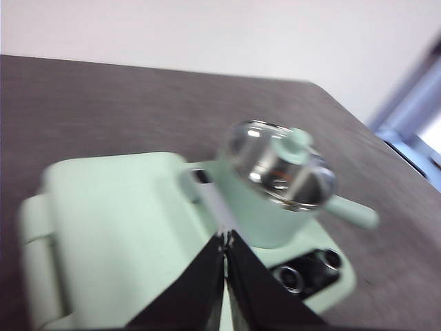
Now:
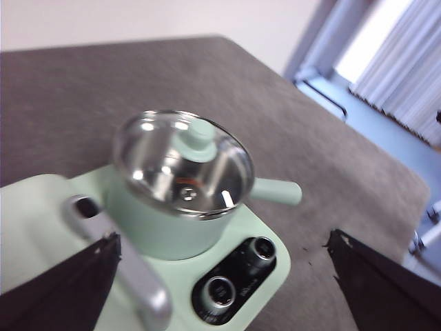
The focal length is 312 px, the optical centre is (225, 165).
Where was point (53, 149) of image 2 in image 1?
[166, 143]
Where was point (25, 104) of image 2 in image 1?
[150, 107]
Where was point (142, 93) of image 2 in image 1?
[238, 116]
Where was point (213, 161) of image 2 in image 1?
[302, 167]
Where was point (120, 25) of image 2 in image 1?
[230, 60]
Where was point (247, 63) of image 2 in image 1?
[333, 109]
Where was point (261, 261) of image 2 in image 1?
[328, 269]
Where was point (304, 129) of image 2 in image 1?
[381, 177]
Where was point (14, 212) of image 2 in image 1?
[146, 171]
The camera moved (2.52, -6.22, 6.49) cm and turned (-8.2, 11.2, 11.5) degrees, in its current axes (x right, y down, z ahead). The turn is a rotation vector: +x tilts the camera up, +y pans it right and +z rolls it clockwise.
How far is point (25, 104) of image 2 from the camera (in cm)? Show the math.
Match in image 1: (150, 107)
Lens distortion: small
Without the rotation = (150, 107) rotated by (8.2, -11.2, -11.5) degrees = (61, 78)
Disparity in x = 61 - 25 = 36 px
Pixels from centre = 61 - 225 = -164 px
Depth = (focal length · move right - pixels from centre · move ahead) / disparity = (312 · 2.52 - (-164) · 6.49) / 36 = (786.24 - (-1064.36)) / 36 = 1850.6 / 36 = 51.4 cm
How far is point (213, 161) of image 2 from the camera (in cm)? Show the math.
Match in image 1: (302, 167)
Lens distortion: small
Without the rotation = (302, 167) rotated by (8.2, -11.2, -11.5) degrees = (235, 114)
Disparity in y = 114 - 161 = -47 px
Pixels from centre = 114 - 165 = -51 px
Depth = (focal length · move down - pixels from centre · move ahead) / disparity = (312 · (-6.22) - (-51) · 6.49) / (-47) = (-1940.64 - (-330.99)) / (-47) = -1609.65 / (-47) = 34.2 cm
